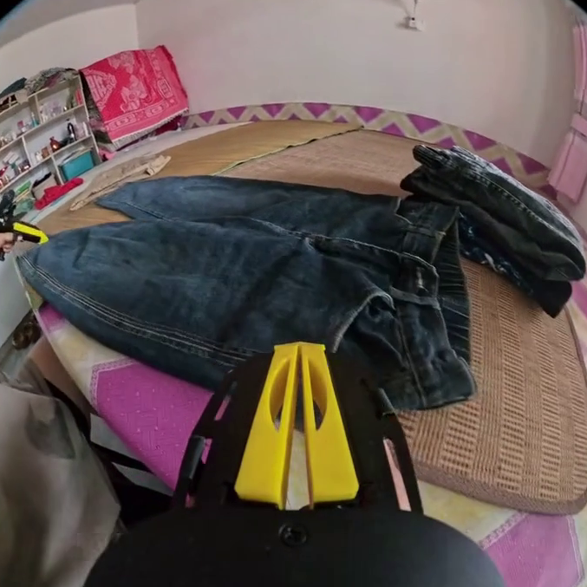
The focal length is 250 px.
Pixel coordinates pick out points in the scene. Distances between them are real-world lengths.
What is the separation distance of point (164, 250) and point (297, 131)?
1366 millimetres

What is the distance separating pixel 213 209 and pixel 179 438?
475 mm

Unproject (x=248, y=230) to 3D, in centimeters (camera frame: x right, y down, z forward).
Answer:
(-7.6, -10.8, 41.7)

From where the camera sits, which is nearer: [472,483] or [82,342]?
[472,483]

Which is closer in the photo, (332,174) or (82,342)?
(82,342)

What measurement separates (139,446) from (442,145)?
2030mm

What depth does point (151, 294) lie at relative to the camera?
0.333 m

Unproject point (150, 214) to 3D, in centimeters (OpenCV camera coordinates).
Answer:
(-36.7, -21.9, 58.1)

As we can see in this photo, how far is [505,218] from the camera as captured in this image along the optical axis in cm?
34.4

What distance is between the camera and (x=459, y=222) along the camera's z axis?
1.330ft

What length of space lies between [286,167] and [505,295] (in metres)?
0.713

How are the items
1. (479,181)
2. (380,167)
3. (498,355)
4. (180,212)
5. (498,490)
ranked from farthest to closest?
1. (380,167)
2. (180,212)
3. (479,181)
4. (498,355)
5. (498,490)

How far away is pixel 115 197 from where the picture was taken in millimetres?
746

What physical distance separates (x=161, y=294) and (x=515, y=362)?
51.0 centimetres

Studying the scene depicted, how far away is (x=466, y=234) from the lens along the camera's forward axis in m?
0.402

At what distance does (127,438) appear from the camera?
0.211 meters

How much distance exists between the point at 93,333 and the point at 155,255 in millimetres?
167

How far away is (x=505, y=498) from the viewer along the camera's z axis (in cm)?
13.1

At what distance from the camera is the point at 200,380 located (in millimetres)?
250

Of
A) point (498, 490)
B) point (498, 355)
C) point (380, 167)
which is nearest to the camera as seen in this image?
point (498, 490)

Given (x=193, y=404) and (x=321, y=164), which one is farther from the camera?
(x=321, y=164)

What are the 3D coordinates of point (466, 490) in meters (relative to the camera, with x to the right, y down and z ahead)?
(0.170, 0.179, 0.149)

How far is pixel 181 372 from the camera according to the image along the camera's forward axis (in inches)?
10.15
